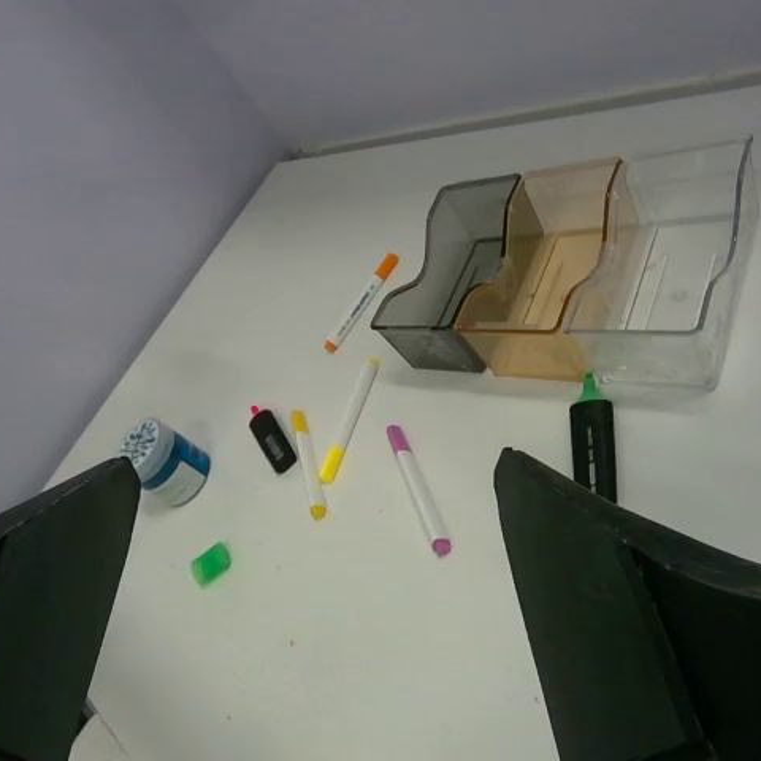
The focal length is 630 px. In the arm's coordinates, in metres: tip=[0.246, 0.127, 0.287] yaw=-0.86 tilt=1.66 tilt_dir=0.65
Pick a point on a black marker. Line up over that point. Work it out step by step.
Black marker: pixel (593, 439)
Where the gripper would land: (626, 747)
Gap right in the picture ≈ 0.040 m (measured in the arm's xy plane; from this camera angle, the point appears left of the landing spot)
Gap up in the picture ≈ 0.163 m
Picture right, in the arm's axes = (cos(yaw), sin(yaw)) = (cos(-0.86), sin(-0.86)) = (0.652, -0.758)
Picture up, in the arm's axes = (-sin(yaw), cos(yaw)) = (0.758, 0.652)
Move = gap right × picture right + gap up × picture up = 0.040 × (0.652, -0.758) + 0.163 × (0.758, 0.652) = (0.150, 0.076) m
Goal = tip + move = (0.246, 0.127) + (0.150, 0.076) = (0.396, 0.203) m
Length of the move = √(0.150² + 0.076²) = 0.168 m
Lined up before the move (within 0.02 m)? 0.168 ≥ 0.02, so no
